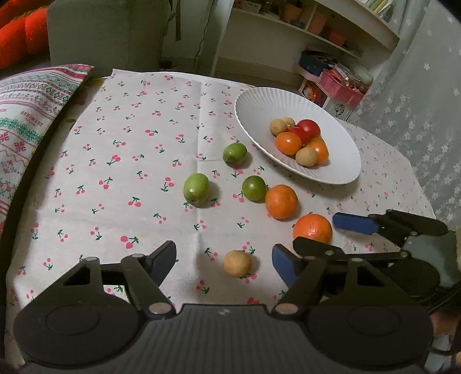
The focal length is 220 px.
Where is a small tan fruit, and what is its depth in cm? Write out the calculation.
Pixel: (237, 261)
Endpoints: (223, 263), (251, 263)
Apparent size = 251 - 223 = 28 px
Physical size: about 2.4 cm
Depth = focal length * physical size / apparent size = 220 * 2.4 / 28 = 18.9 cm
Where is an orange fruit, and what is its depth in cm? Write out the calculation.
Pixel: (281, 198)
Endpoints: (274, 186), (288, 217)
Apparent size = sqrt((288 - 274)^2 + (217 - 186)^2) = 34 px
Physical size: about 3.6 cm
Depth = focal length * physical size / apparent size = 220 * 3.6 / 34 = 23.3 cm
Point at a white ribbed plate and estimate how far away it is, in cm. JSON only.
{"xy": [258, 105], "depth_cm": 31.2}
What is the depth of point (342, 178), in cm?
24.8
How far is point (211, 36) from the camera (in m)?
0.761
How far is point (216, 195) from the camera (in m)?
0.236
